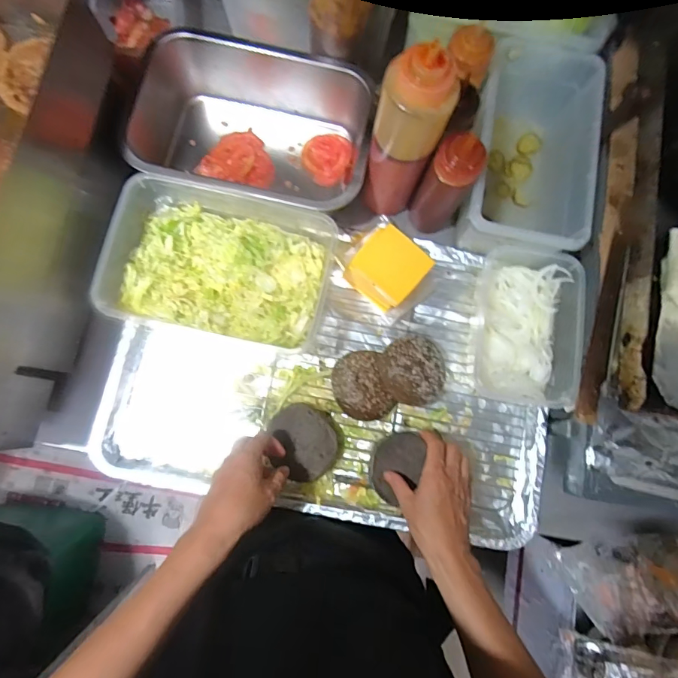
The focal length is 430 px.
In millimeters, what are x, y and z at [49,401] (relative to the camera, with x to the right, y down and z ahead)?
(-368, 80, 544)

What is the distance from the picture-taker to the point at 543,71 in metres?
0.577

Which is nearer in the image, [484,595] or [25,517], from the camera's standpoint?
[484,595]

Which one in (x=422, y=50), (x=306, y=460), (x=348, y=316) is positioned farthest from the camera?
(x=348, y=316)

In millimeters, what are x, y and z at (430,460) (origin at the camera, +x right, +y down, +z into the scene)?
(108, 144, 508)

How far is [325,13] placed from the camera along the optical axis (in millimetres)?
505

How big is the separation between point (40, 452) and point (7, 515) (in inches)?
6.90

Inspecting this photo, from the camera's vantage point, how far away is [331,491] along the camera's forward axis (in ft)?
1.865

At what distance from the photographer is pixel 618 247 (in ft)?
1.787

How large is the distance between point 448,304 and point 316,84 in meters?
0.358

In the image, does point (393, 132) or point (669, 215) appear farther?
point (669, 215)

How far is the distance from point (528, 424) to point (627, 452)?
12.0 centimetres

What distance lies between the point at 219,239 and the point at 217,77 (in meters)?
0.246

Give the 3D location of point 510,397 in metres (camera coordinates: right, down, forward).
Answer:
(0.234, 0.080, 0.585)

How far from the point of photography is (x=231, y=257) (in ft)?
1.808

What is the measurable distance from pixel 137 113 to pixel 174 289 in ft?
0.736

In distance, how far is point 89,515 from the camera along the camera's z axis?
1.165m

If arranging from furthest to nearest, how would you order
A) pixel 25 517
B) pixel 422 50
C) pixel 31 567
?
pixel 25 517 > pixel 31 567 > pixel 422 50

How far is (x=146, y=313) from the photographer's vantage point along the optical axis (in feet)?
1.747

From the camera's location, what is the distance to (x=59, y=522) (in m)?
1.107

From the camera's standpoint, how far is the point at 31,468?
3.938 ft

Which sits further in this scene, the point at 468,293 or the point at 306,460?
the point at 468,293

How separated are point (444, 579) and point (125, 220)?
53.7 cm
